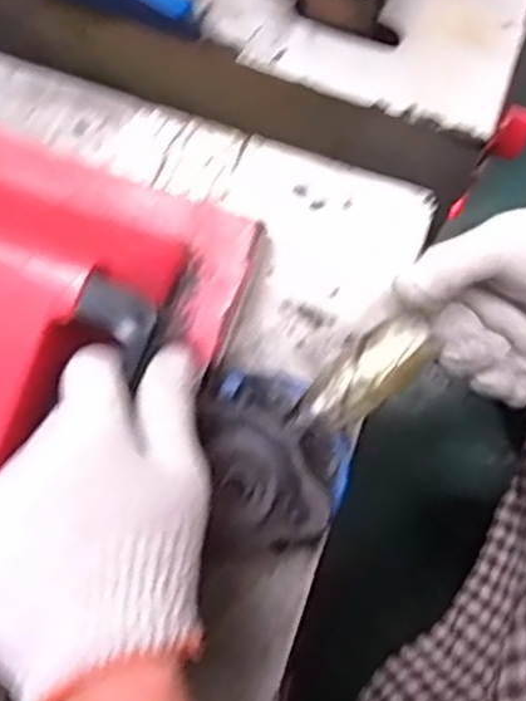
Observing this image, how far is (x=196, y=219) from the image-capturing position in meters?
0.469

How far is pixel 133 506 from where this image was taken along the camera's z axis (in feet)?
1.141

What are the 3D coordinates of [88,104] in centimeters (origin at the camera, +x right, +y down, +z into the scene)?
(-11.8, -16.7, 51.7)

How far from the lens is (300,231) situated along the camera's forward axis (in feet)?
1.652

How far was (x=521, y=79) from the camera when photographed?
131.1 centimetres

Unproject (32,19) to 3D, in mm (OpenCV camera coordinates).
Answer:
(-191, -272, 616)

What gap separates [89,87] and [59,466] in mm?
279

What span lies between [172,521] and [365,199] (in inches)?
9.61

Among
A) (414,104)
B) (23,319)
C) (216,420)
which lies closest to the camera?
(23,319)

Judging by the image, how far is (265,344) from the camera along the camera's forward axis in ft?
1.650

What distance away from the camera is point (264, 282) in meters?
0.507

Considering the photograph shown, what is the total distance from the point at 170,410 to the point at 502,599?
401 millimetres

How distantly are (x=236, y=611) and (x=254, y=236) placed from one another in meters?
0.211

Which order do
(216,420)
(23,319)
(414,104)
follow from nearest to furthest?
(23,319) < (216,420) < (414,104)

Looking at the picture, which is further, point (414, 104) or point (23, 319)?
point (414, 104)

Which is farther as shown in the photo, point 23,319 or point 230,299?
point 230,299

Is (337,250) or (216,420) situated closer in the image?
(216,420)

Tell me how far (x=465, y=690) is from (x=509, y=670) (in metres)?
0.168

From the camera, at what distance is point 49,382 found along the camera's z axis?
378 millimetres

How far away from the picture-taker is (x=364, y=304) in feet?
1.629

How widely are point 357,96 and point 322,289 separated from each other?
5.20 inches

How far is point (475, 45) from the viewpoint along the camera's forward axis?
502 millimetres

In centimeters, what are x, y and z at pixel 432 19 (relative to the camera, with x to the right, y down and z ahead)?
(11.8, -22.9, 50.5)
